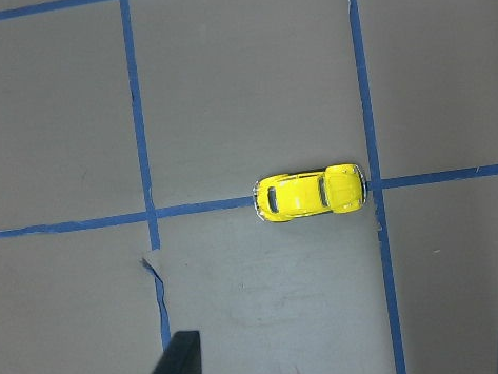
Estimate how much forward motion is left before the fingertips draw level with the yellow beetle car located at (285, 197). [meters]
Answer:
0.312
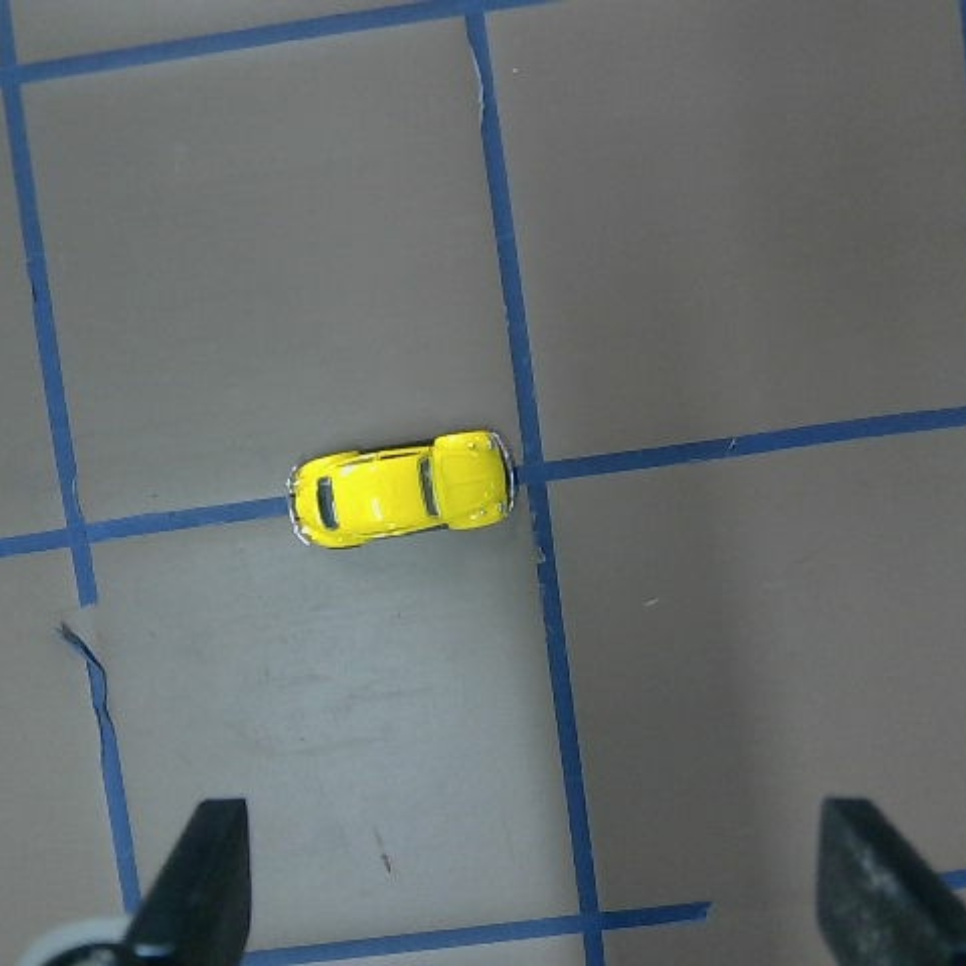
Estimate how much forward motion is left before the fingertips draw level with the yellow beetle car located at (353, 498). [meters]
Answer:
0.287
